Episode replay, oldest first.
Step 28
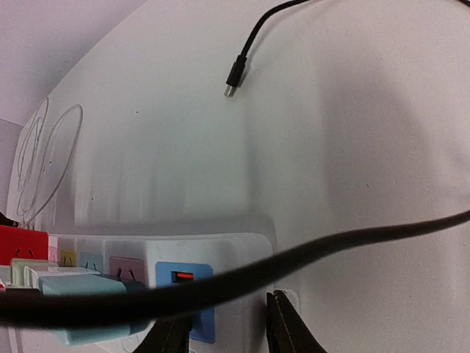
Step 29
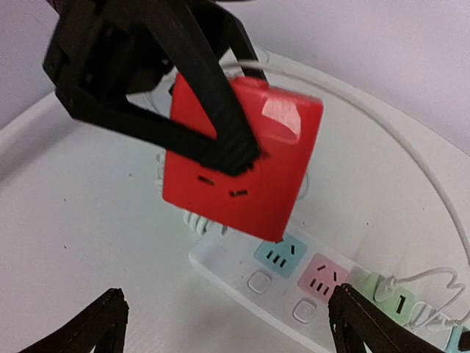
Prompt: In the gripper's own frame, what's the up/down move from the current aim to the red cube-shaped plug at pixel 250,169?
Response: up by 4.9 centimeters

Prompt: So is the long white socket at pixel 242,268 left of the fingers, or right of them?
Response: right

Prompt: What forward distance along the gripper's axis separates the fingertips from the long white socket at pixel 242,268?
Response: 7.5 centimeters

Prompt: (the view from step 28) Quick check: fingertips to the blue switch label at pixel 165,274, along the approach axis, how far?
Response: 1.6 centimeters

